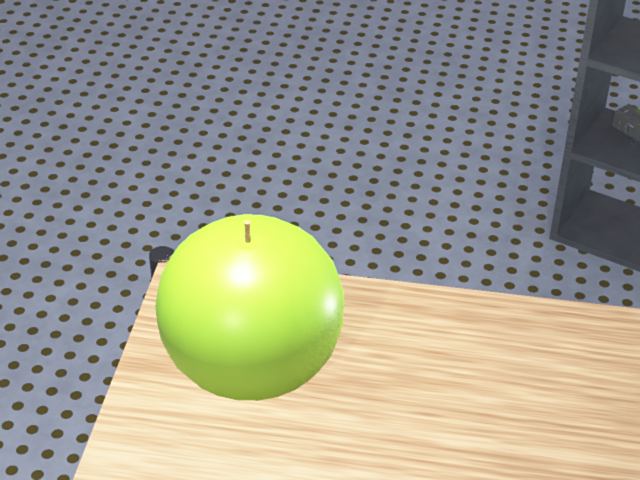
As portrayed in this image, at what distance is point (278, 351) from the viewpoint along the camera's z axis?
0.496 metres

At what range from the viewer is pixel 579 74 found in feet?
7.712

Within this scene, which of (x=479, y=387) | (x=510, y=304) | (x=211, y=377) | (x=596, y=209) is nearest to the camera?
(x=211, y=377)

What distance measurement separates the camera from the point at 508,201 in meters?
2.718

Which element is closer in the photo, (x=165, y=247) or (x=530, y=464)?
(x=530, y=464)

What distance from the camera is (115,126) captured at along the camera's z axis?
2.921 metres

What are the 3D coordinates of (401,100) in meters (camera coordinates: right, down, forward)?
(0.199, -0.341, 3.015)

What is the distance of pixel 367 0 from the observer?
3385mm

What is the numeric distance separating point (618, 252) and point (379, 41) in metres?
0.973

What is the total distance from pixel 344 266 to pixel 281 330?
6.746ft

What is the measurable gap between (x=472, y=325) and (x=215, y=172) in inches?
88.24

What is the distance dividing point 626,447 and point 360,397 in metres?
0.115

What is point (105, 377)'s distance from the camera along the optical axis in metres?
2.306

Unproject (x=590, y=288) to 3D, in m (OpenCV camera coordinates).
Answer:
(0.550, 0.099, 2.504)

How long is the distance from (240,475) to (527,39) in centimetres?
285.8

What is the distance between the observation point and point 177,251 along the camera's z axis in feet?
1.708

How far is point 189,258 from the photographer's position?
0.508m

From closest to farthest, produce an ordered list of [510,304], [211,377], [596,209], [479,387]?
[211,377] < [479,387] < [510,304] < [596,209]

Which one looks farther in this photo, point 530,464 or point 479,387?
point 479,387

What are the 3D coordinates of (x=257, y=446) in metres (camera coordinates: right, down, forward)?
(-0.026, 0.087, 0.520)

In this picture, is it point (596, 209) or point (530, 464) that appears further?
point (596, 209)

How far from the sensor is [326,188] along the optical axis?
2.747 meters

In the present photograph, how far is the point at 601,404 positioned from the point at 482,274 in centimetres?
200.5
